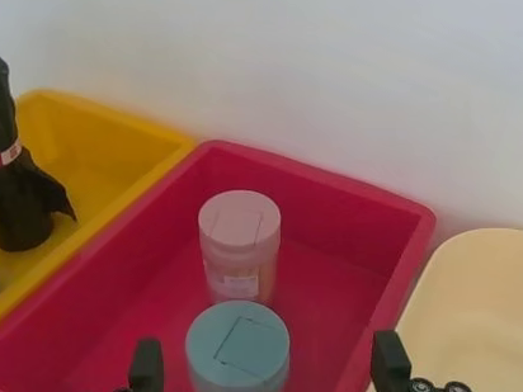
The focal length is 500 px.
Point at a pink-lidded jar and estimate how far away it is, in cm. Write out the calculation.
Location: (240, 221)
Edges: (201, 247), (278, 247)
Apparent size = 278 - 201 = 77 px
True size ≈ 4.6 cm
Distance = focal length * true size / apparent size = 500 * 4.6 / 77 = 29.9 cm
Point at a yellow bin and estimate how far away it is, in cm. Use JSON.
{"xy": [108, 154], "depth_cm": 43.2}
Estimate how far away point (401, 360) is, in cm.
15.8
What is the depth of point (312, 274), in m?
0.36
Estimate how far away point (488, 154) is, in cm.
28.7
